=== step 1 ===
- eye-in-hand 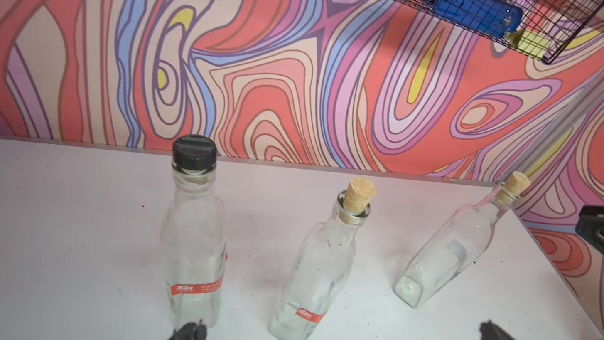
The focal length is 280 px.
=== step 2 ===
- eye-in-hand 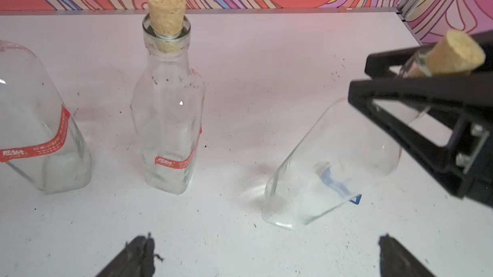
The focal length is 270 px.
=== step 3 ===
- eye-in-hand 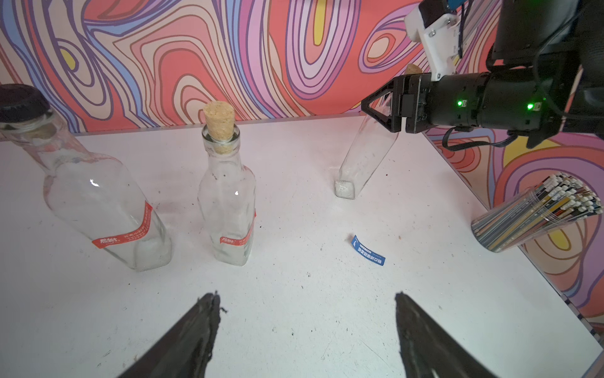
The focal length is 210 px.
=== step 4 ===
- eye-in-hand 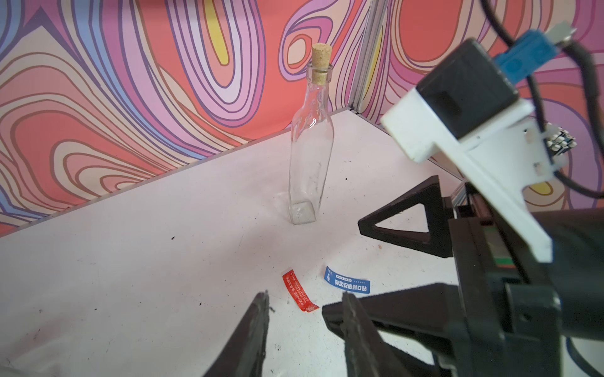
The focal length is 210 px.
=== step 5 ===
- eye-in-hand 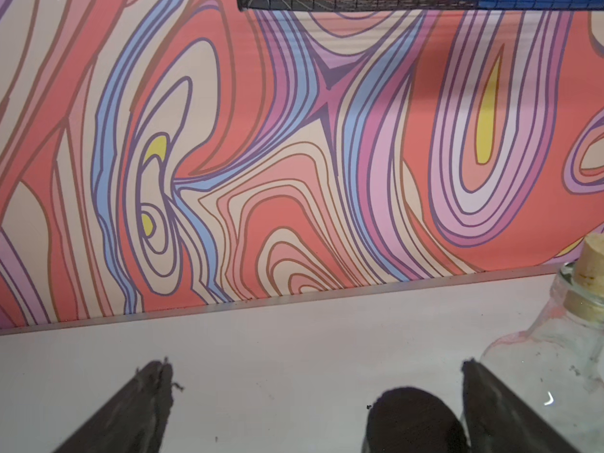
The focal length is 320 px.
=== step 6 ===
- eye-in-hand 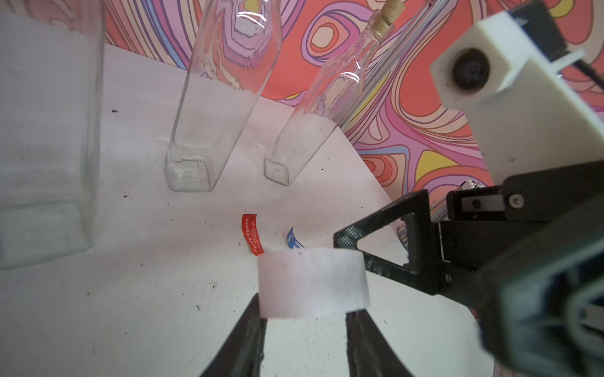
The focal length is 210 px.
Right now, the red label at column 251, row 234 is 20cm from the gripper tips.
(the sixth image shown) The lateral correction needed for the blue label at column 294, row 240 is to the left.
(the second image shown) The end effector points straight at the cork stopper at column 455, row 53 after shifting 10cm right and 4cm up.
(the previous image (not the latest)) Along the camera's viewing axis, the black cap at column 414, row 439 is 9cm out.
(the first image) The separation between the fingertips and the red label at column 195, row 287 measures 24cm.
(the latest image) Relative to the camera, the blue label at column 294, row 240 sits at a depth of 31cm.
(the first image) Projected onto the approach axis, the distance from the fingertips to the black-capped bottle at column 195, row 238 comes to 13cm.
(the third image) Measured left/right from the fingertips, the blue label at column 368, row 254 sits 13cm right.
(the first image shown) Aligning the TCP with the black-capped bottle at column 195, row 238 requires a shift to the left.
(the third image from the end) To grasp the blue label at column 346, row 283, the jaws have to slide right.
